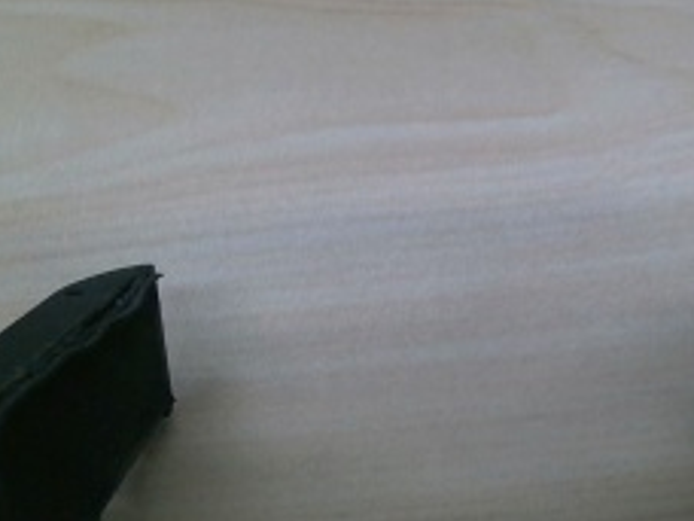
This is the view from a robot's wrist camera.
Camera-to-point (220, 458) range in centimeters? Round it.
10cm.

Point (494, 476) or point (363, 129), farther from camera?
Point (363, 129).

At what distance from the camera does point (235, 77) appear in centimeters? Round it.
13cm.

